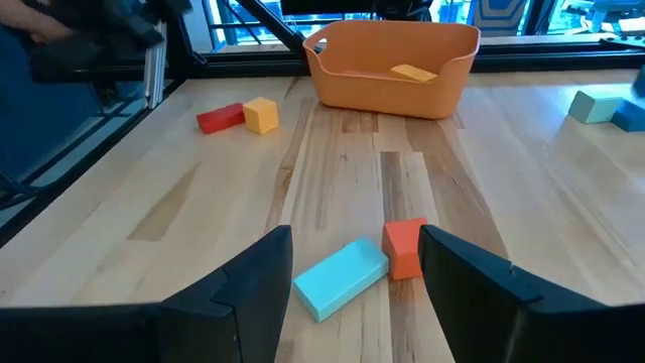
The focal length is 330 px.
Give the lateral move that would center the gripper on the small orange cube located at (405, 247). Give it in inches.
1.5 inches to the right
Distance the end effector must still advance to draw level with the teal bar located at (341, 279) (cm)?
around 8.0 centimeters
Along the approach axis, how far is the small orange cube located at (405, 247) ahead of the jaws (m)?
around 0.087 meters
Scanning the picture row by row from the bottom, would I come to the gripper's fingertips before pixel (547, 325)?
no
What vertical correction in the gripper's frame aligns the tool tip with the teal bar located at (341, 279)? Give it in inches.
3.0 inches down
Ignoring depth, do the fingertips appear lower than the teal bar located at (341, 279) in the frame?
no
